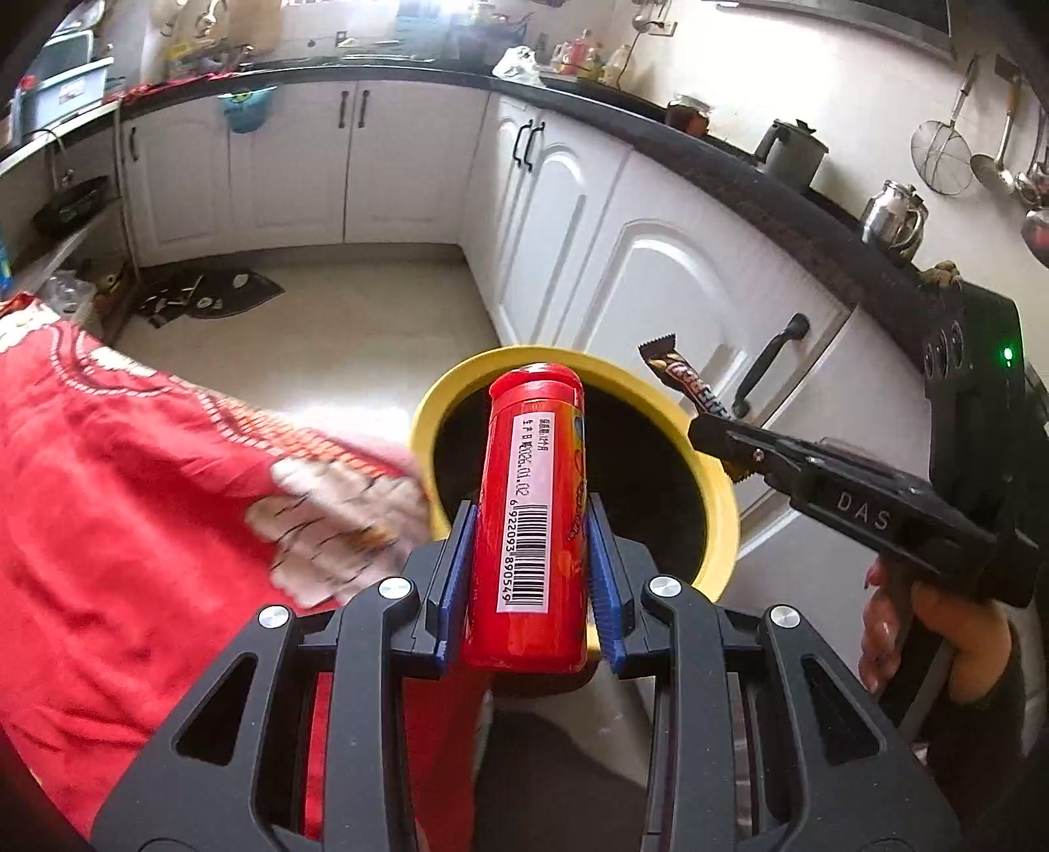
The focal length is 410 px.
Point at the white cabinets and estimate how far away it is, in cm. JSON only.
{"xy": [630, 289], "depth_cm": 53.1}
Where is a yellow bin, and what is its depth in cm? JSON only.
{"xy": [712, 499], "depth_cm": 32.2}
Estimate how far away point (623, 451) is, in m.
0.415
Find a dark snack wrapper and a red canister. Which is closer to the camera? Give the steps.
Dark snack wrapper: at (689, 384), depth ≈ 18.4 cm
Red canister: at (530, 518), depth ≈ 9.7 cm
Compare the depths: 9.7 < 18.4
Answer: red canister
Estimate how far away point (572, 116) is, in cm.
57.9
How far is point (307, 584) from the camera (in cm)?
14.8
